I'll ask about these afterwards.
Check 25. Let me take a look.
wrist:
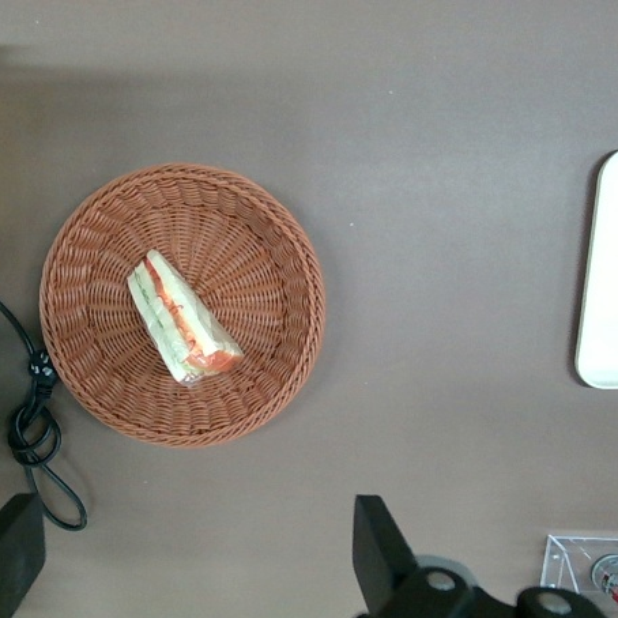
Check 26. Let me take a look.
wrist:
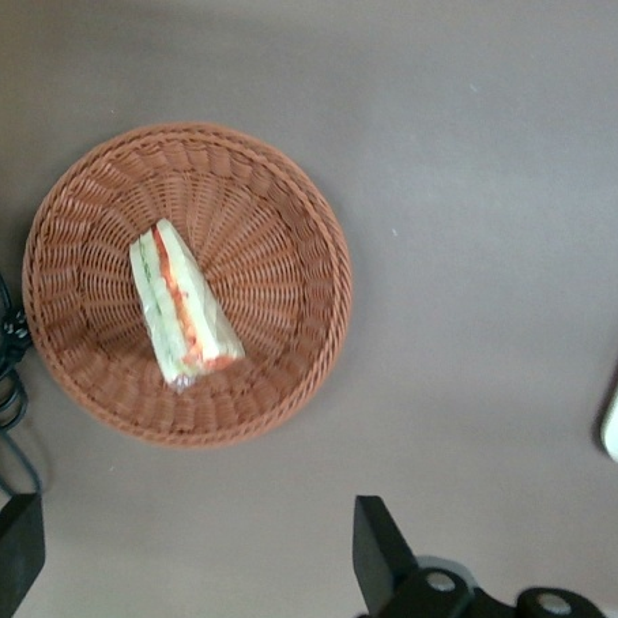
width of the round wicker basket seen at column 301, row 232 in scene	29.3cm
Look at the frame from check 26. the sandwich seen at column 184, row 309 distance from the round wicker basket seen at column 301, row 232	13.4cm
